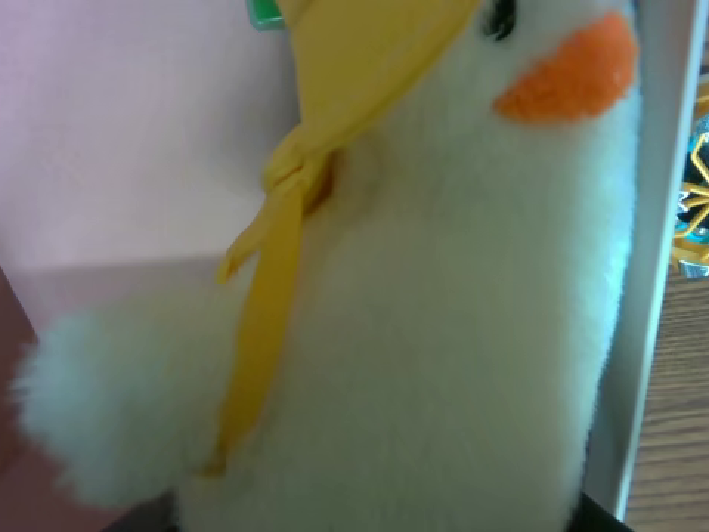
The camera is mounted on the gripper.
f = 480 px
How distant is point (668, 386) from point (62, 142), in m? approximately 0.238 m
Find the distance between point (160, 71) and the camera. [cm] approximately 14.5 cm
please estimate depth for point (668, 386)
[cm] approximately 18.5 cm
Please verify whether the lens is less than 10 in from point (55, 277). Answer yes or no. yes
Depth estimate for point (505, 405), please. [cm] approximately 5.6 cm
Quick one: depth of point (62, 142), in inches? approximately 6.2 in
